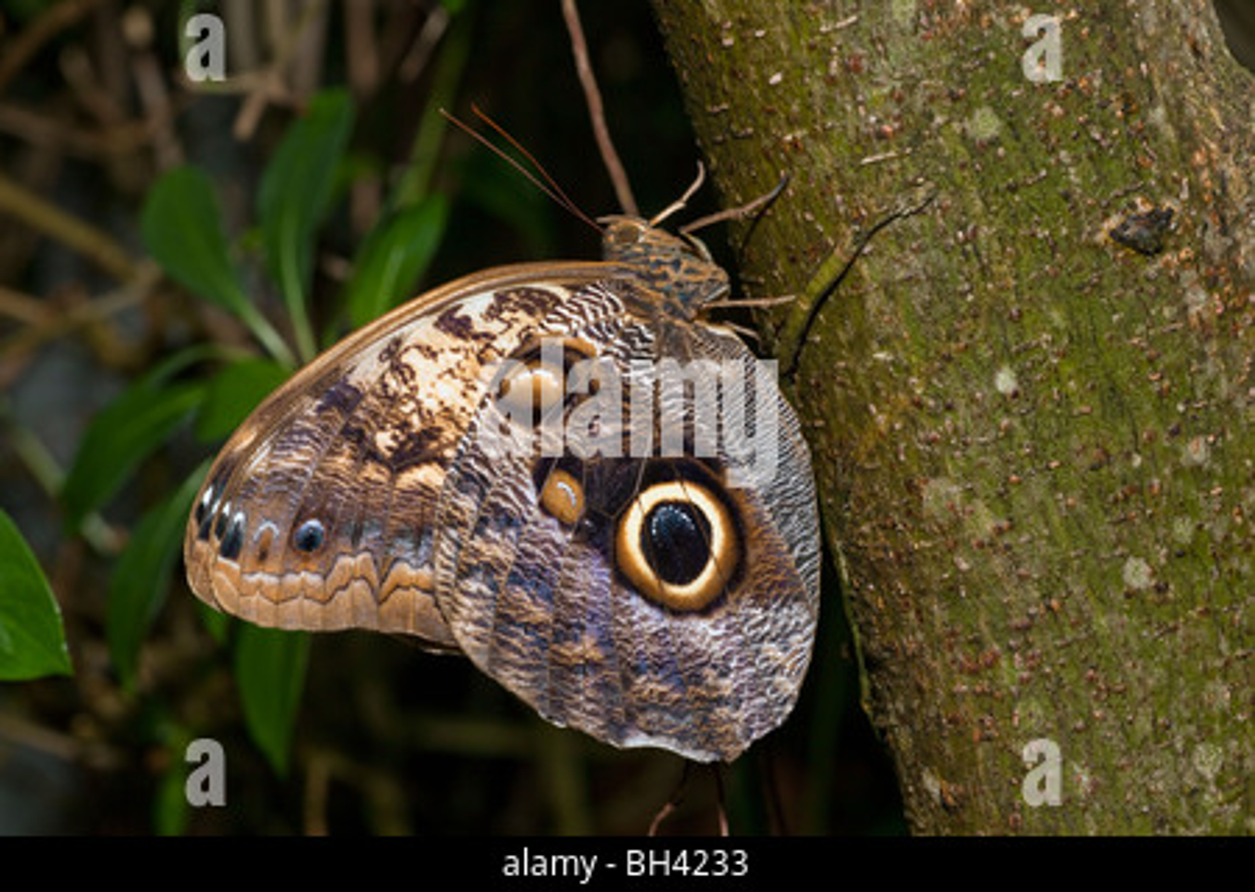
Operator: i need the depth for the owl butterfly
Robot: about 9.1 inches
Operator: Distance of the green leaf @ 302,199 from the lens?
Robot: about 11.4 inches
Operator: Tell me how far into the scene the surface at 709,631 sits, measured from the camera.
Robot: about 8.9 inches
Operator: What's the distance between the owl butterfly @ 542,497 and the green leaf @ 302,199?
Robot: about 3.3 inches
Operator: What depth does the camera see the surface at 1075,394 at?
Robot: about 7.7 inches
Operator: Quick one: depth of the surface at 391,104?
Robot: about 14.8 inches
